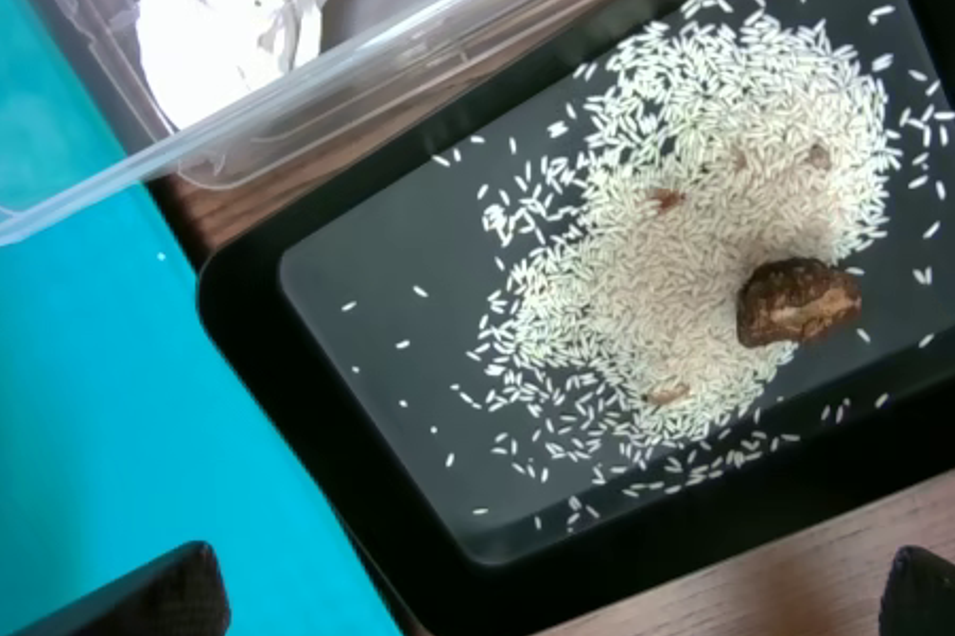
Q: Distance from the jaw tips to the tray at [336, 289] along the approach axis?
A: approximately 7.3 inches
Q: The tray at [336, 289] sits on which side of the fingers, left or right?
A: left
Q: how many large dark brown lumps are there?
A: just one
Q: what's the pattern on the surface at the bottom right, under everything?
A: wood grain
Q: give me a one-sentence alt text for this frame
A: A black tray holding scattered white rice-like grains and a brown lump sits on a wooden surface beside a bright blue sheet.
